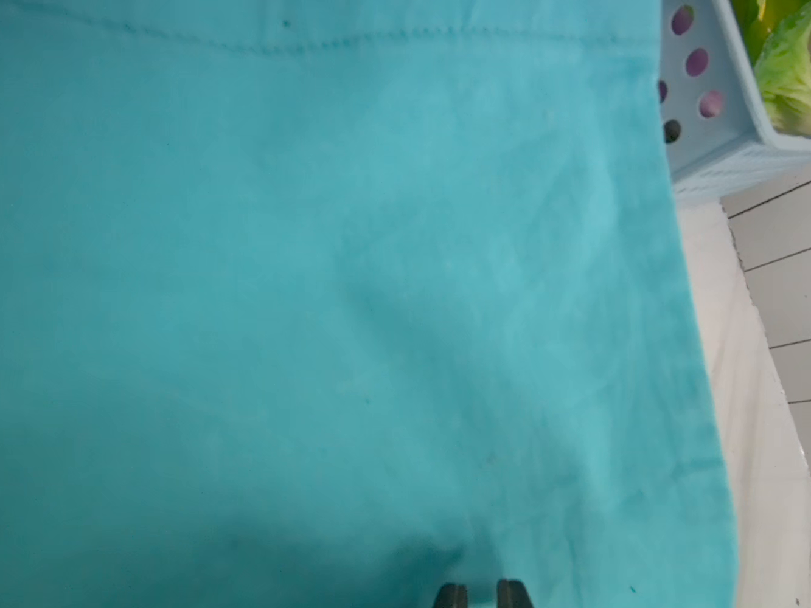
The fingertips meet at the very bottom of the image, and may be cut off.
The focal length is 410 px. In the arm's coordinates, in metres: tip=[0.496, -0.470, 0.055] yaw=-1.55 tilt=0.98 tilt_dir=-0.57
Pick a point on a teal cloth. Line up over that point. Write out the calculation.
Teal cloth: pixel (288, 360)
Where the gripper would land: (464, 595)
Error right in the picture ≈ -0.045 m
Error up in the picture ≈ 0.045 m
Picture right, in the arm's axes = (cos(yaw), sin(yaw)) = (cos(-1.55), sin(-1.55)) = (0.021, -1.000)
Picture up, in the arm's axes = (-sin(yaw), cos(yaw)) = (1.000, 0.021)
Move = error right * picture right + error up * picture up = -0.045 * (0.021, -1.000) + 0.045 * (1.000, 0.021) = (0.044, 0.046) m
Target = tip + move = (0.496, -0.470) + (0.044, 0.046) = (0.540, -0.424) m
Length of the move = sqrt(0.044^2 + 0.046^2) = 0.064 m
Lined up before the move (within 0.02 m)? 0.064 >= 0.02, so no
